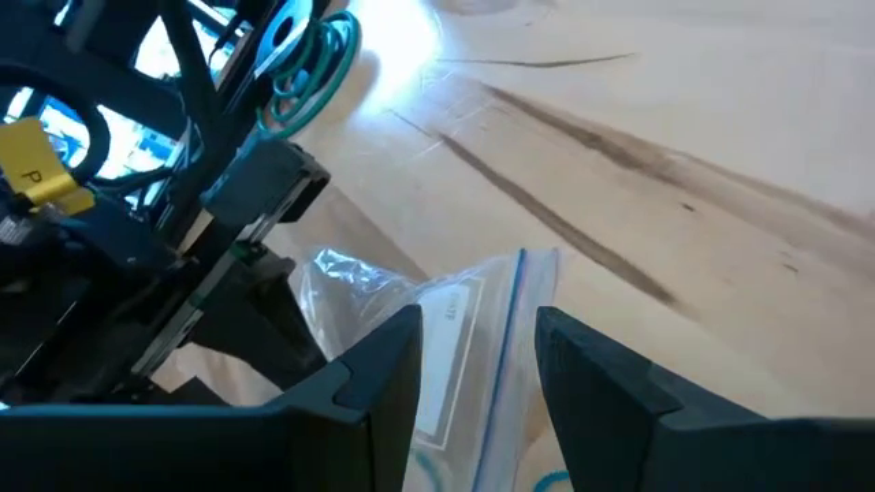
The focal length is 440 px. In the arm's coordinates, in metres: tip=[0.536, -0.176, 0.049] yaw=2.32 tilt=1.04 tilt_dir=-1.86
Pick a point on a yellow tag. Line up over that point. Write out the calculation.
Yellow tag: at (37, 176)
Spot straight below the gripper: (569, 360)
Gap right in the image ≈ -0.102 m
Gap up in the image ≈ 0.049 m
Image right, in the arm's axes = (cos(yaw), sin(yaw)) = (cos(2.32), sin(2.32)) = (-0.681, 0.732)
Image up, in the arm's axes = (-sin(yaw), cos(yaw)) = (-0.732, -0.681)
Move = gap right × image right + gap up × image up = -0.102 × (-0.681, 0.732) + 0.049 × (-0.732, -0.681) = (0.034, -0.108) m
Goal = tip + move = (0.536, -0.176) + (0.034, -0.108) = (0.570, -0.284) m
Distance to move = √(0.034² + (-0.108)²) = 0.113 m
Lined up to begin with (within 0.02 m)? 0.113 ≥ 0.02, so no
